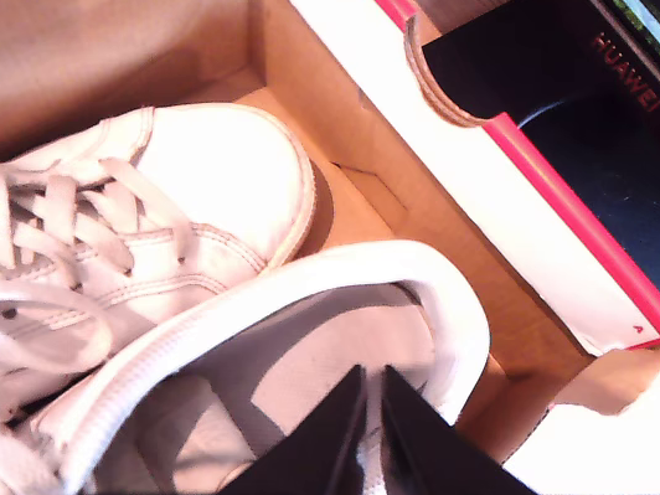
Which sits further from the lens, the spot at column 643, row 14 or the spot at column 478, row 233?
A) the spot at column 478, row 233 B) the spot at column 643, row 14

A)

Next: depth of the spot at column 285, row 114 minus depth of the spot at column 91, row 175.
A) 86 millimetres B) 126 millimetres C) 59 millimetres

A)

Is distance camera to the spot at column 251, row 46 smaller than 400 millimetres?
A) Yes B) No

A)

